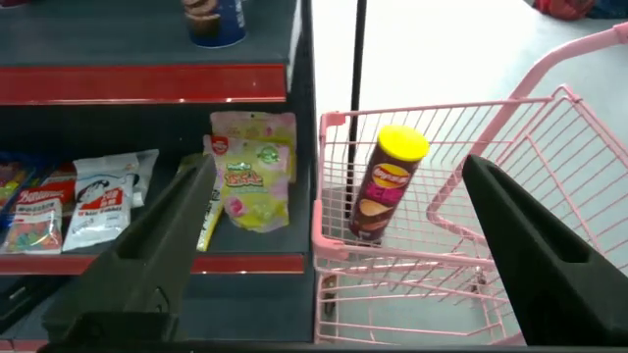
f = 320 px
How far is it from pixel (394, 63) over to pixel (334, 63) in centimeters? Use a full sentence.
The vector from pixel (394, 63) to pixel (334, 63) has a length of 46.7 cm.

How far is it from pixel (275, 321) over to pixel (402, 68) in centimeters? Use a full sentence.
The vector from pixel (275, 321) to pixel (402, 68) has a length of 197.3 cm.

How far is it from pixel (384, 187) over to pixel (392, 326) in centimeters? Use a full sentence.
The vector from pixel (384, 187) to pixel (392, 326) has a length of 77.3 cm.

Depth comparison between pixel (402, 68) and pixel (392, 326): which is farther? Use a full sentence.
Of pixel (402, 68) and pixel (392, 326), the one sitting further away is pixel (402, 68).

